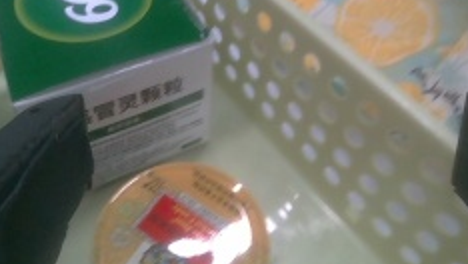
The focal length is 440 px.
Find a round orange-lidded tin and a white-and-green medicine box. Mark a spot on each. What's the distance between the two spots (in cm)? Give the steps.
Round orange-lidded tin: pixel (181, 239), depth ≈ 17.2 cm
White-and-green medicine box: pixel (105, 37), depth ≈ 16.6 cm
Difference across the image ≈ 8.4 cm
Depth difference = 17.2 − 16.6 = 0.6 cm
Distance = √(difference across the image² + depth difference²) = √(8.4² + 0.6²) = 8.4 cm
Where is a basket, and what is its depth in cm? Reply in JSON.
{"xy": [391, 259], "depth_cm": 18.8}
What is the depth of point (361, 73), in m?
0.16
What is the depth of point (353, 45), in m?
0.28
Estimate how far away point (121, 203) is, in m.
0.18
